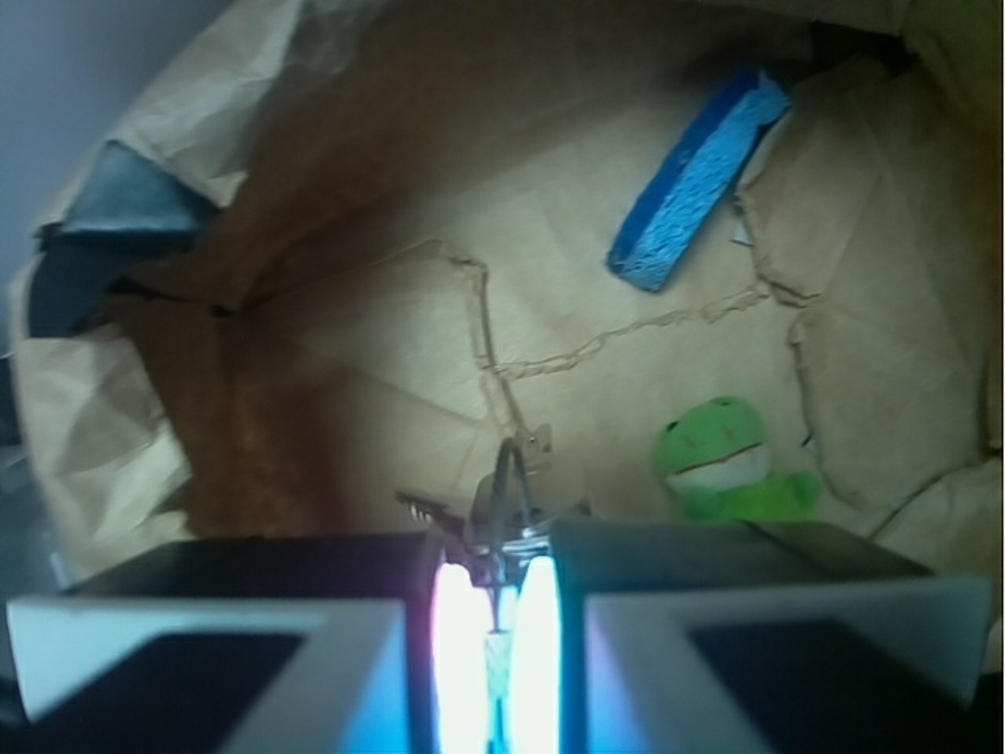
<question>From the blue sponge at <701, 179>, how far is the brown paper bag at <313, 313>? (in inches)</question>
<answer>5.6</answer>
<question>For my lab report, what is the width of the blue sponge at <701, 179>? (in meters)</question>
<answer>0.022</answer>
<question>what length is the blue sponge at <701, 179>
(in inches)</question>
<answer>3.0</answer>
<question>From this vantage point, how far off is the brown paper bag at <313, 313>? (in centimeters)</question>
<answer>19.8</answer>
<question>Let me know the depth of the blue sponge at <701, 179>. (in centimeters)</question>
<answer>15.6</answer>
